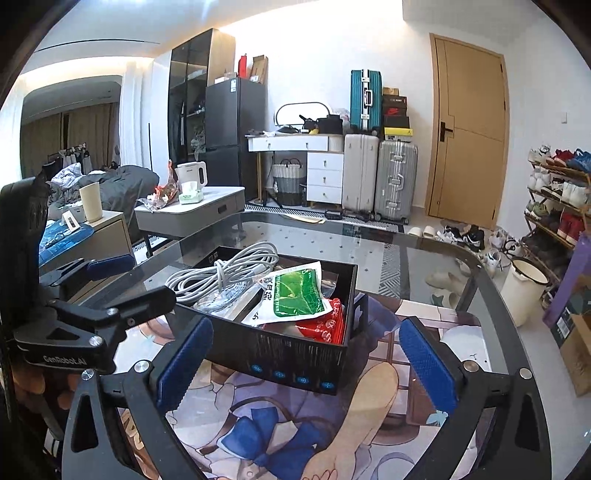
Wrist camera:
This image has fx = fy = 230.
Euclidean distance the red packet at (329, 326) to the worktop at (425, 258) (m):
0.372
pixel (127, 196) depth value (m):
1.352
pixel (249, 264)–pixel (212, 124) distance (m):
2.595
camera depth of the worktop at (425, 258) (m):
0.446
